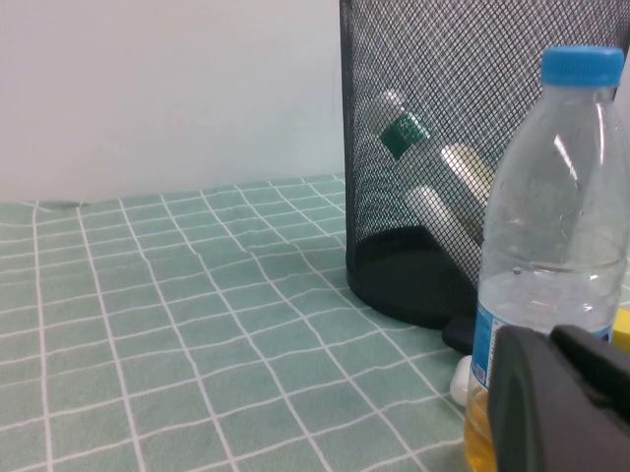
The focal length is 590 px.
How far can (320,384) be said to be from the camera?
0.391m

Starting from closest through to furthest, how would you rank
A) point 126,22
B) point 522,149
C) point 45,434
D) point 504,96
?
point 522,149 → point 45,434 → point 504,96 → point 126,22

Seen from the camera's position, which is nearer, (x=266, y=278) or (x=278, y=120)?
(x=266, y=278)

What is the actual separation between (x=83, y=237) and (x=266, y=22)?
1.052 ft

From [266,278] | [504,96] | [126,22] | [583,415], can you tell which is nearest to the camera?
[583,415]

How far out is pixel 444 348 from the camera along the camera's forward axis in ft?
1.407

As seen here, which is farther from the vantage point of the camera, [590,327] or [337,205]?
[337,205]

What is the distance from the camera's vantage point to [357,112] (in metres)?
0.438

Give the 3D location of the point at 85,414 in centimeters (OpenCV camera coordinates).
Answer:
(-13.7, 10.4, 36.3)

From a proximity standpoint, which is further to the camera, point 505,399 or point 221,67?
point 221,67

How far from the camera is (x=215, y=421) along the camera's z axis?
359 millimetres

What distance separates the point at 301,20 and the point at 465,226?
392mm

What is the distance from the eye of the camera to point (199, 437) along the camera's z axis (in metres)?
0.348

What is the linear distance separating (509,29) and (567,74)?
0.503ft

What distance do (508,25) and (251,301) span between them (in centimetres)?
27.7

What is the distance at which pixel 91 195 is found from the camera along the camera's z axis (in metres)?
0.684

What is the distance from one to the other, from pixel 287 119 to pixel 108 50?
22.6 cm

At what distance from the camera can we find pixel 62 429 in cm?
35.2

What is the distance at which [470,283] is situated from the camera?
45.5cm

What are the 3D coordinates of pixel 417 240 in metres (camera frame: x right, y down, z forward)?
(0.082, -0.003, 0.456)

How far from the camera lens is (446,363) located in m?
0.412

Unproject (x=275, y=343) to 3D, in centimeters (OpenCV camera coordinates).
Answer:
(-2.6, 7.3, 43.4)

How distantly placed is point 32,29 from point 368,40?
0.374 metres
